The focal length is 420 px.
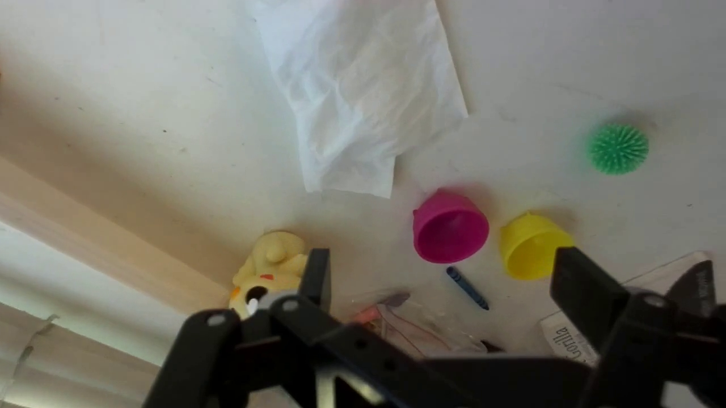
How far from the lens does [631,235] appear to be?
395 mm

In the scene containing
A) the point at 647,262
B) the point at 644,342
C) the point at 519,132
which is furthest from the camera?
the point at 647,262

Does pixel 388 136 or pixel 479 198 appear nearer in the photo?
pixel 388 136

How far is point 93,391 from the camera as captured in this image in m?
0.317

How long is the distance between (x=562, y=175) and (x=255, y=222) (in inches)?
9.83

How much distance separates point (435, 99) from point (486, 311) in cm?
25.9

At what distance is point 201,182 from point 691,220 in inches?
17.16

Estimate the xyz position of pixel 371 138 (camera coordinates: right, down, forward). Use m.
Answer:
(0.003, -0.044, 0.269)

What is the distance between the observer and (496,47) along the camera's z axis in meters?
0.265

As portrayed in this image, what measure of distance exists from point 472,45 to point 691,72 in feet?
0.540

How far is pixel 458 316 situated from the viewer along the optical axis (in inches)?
17.34

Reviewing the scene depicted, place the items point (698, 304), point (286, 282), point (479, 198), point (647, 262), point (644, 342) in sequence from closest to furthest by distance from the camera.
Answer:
point (644, 342) → point (286, 282) → point (479, 198) → point (647, 262) → point (698, 304)

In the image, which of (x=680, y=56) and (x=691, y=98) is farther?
(x=691, y=98)

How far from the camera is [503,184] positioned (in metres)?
0.336

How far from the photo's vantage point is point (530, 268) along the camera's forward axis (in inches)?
14.42

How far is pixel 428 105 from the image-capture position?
0.276 metres

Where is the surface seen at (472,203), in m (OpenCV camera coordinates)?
(0.084, -0.003, 0.328)

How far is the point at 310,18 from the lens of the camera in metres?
0.213

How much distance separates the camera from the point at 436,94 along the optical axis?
0.900 feet

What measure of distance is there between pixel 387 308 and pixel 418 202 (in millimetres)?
118

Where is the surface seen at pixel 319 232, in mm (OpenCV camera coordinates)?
(-39, 22, 344)

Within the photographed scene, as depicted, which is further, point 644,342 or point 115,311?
point 115,311

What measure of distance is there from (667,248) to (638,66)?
219 millimetres
